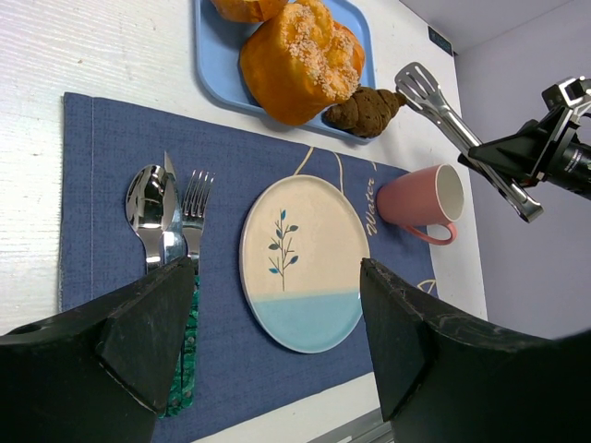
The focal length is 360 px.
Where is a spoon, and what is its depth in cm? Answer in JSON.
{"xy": [144, 200], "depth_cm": 30.0}
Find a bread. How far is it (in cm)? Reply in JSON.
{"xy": [302, 60], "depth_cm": 34.7}
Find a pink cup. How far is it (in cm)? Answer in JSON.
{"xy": [423, 197], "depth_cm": 48.1}
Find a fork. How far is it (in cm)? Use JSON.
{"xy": [196, 198], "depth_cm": 34.9}
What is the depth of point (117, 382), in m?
0.083
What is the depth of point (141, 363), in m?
0.096
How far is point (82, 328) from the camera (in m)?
0.073
